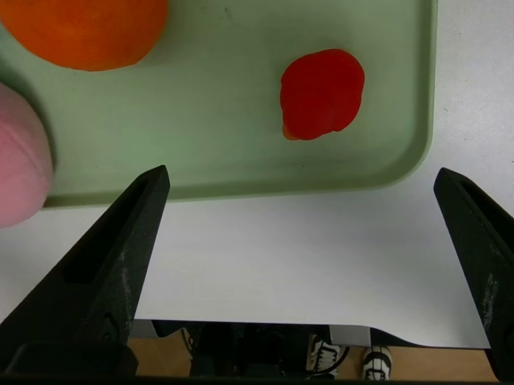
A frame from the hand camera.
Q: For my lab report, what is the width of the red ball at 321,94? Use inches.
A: roughly 1.8 inches
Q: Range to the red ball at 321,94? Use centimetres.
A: roughly 18.2 centimetres
